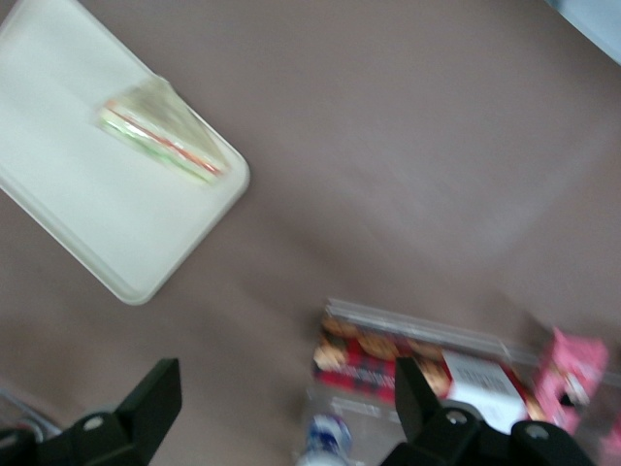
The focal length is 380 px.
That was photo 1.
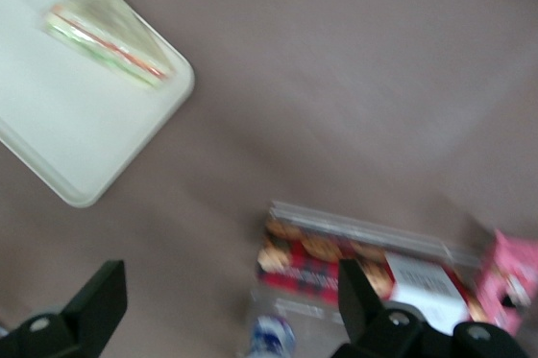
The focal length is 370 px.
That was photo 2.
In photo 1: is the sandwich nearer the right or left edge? left
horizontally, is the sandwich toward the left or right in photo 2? left
